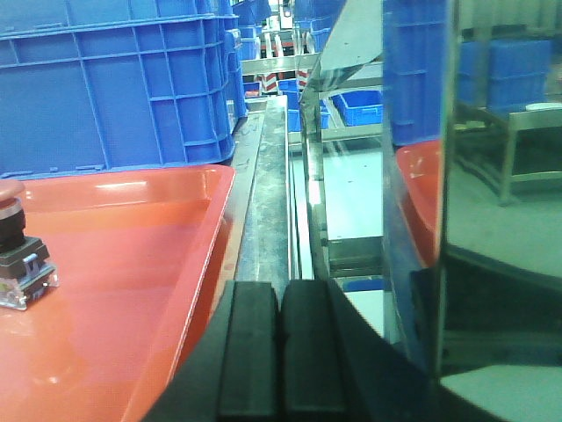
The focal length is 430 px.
The distance between the lens and point (16,329) is 26.5 cm.
In camera coordinates, point (526,76) has a depth of 8.3 cm.
In camera coordinates, point (31,150) has a depth of 51.0 cm.
